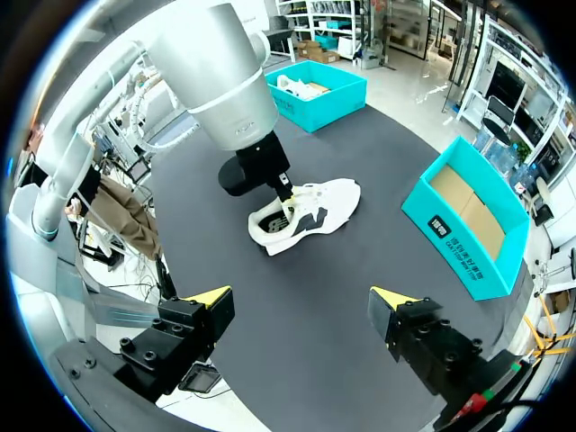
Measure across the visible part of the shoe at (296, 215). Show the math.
Real span ≈ 28.2 cm
Endpoints: (249, 234), (360, 191)
Span in the image = √((360 − 249)² + (234 − 191)²) = 119 px
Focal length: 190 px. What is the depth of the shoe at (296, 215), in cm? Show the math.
Depth = focal length × real span / span in the image = 190 × 28.2 / 119 = 45.0 cm
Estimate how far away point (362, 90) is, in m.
0.579
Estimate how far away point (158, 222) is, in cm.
56.4
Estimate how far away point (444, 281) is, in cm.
36.9
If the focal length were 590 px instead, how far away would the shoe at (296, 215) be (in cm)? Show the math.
Depth = focal length × real span / span in the image = 590 × 28.2 / 119 = 139.8 cm
